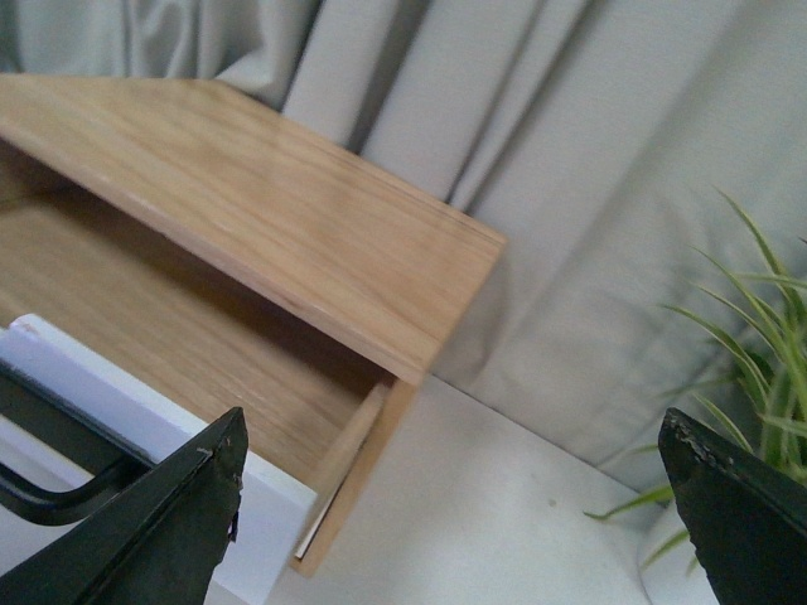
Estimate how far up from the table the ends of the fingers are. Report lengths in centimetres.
29.2 cm
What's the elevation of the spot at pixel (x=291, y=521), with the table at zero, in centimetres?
18.8 cm
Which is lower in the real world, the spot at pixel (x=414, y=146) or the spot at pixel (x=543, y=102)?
the spot at pixel (x=414, y=146)
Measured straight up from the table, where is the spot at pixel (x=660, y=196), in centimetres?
30.3 cm
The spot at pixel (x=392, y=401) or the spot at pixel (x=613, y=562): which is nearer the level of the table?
the spot at pixel (x=613, y=562)
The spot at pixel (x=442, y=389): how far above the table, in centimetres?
0.0 cm
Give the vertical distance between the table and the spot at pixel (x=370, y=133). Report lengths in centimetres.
23.4 cm
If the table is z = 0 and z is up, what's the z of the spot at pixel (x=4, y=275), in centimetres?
12.7 cm
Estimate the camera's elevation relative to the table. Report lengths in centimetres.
35.6 cm
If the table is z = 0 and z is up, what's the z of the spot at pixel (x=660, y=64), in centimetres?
39.3 cm
